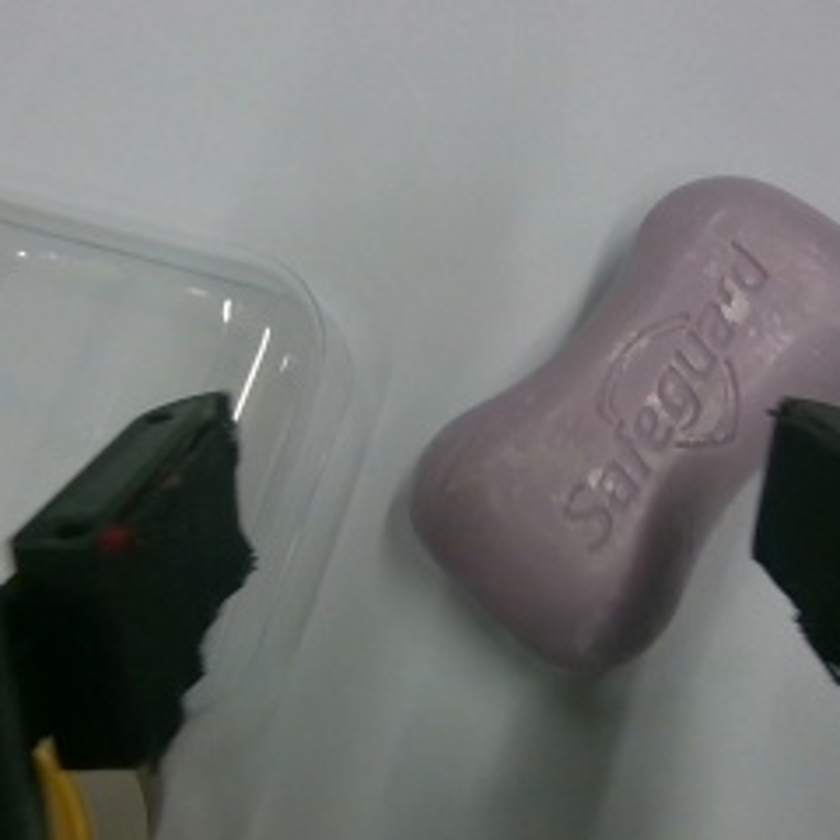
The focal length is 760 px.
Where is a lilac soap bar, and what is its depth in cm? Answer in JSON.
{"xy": [575, 481], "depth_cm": 12.0}
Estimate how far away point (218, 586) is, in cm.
9.0
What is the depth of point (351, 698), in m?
0.15
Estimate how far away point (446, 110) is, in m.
0.18
